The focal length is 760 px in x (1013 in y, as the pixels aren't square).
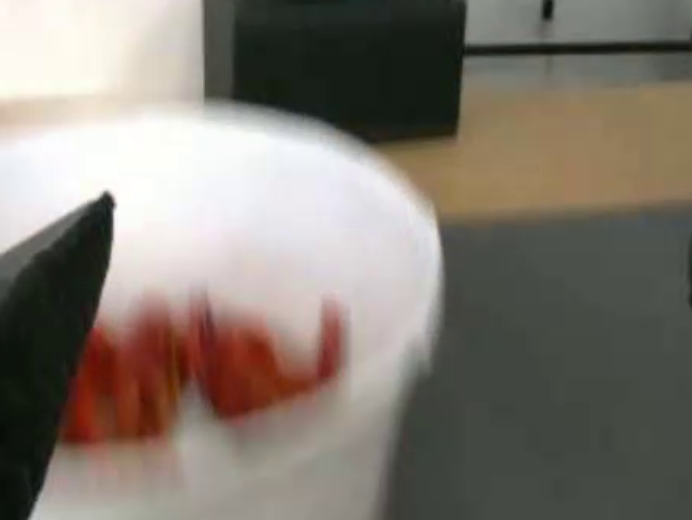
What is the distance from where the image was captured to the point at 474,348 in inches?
16.15

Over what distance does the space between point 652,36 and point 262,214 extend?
338.2 centimetres

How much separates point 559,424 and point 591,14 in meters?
3.158

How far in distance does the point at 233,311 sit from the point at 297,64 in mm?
250

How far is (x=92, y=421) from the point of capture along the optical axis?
29.9cm

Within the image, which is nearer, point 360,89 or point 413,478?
point 413,478

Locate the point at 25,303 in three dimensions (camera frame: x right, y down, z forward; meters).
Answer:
(-0.042, 0.004, 0.098)

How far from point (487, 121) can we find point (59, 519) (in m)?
0.574

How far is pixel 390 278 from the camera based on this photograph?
304 millimetres

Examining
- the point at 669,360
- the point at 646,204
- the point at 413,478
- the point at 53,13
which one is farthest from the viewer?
the point at 53,13

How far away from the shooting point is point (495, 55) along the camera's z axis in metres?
3.118

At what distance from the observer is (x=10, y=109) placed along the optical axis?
676mm

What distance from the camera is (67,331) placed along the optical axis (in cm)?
11.1

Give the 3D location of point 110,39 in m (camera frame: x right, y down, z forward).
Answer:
(-0.216, -0.152, 0.690)

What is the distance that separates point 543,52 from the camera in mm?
3180

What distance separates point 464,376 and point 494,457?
51 millimetres

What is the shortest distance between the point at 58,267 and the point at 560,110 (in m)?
0.686

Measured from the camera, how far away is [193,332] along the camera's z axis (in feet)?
1.149

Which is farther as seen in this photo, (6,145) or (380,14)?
(380,14)

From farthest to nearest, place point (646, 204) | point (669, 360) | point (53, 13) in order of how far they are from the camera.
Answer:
point (53, 13) > point (646, 204) > point (669, 360)

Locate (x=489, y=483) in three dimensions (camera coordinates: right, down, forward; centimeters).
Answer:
(6.3, 7.3, 33.1)

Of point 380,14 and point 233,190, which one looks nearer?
point 233,190

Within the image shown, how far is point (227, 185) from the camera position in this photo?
1.201 ft
